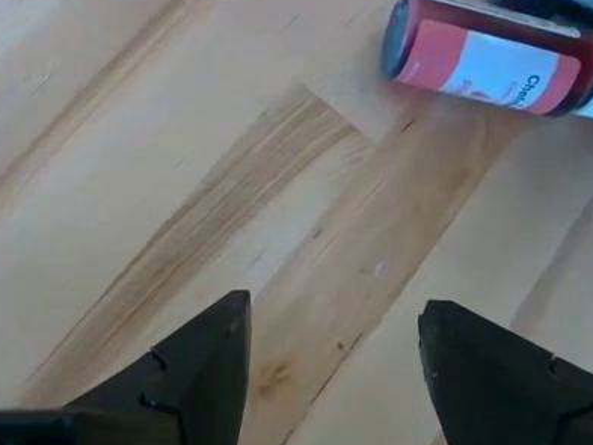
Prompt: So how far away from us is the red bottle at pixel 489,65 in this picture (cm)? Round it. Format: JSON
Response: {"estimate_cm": 18}

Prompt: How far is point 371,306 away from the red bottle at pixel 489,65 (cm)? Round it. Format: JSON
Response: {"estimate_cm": 10}

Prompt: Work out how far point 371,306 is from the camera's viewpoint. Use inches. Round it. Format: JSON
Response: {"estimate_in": 7}

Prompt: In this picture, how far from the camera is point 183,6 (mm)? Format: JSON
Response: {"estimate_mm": 194}

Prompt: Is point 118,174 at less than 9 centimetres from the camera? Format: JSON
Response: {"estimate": false}

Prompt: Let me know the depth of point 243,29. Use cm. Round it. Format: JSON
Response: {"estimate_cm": 20}

